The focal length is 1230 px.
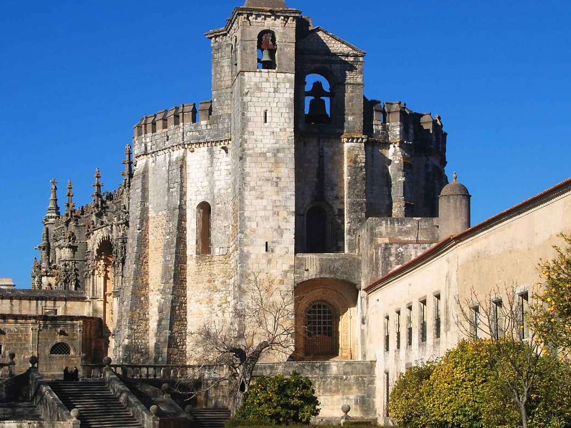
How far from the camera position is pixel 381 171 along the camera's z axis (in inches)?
1887

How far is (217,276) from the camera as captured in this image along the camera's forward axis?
46.2 metres

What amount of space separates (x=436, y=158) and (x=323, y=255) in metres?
8.84

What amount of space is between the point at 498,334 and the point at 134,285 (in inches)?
905

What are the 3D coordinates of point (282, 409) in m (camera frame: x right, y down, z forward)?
(-0.08, 5.49, 34.42)

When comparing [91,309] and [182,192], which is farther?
[91,309]

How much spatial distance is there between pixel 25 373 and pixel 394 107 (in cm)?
1812

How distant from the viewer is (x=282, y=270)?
44.2 metres

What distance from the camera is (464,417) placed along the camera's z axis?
26409 millimetres

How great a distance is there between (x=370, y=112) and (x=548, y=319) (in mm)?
29318

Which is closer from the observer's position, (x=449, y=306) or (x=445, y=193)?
(x=449, y=306)

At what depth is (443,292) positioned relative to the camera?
1291 inches

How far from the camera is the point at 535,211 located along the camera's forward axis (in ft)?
87.2

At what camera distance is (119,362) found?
158ft

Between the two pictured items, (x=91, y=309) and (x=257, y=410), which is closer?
(x=257, y=410)

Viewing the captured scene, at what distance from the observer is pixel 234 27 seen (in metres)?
46.6

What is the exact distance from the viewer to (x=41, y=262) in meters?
65.4

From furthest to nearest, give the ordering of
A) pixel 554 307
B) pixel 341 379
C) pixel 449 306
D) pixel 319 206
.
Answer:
pixel 319 206 → pixel 341 379 → pixel 449 306 → pixel 554 307

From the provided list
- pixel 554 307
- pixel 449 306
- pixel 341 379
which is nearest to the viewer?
pixel 554 307

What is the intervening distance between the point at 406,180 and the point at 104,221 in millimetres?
15804

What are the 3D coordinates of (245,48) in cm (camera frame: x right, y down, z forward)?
(-150, -615, 4560)

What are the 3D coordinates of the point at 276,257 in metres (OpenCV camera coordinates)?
(-0.34, 1.57, 44.29)

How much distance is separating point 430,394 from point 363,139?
766 inches
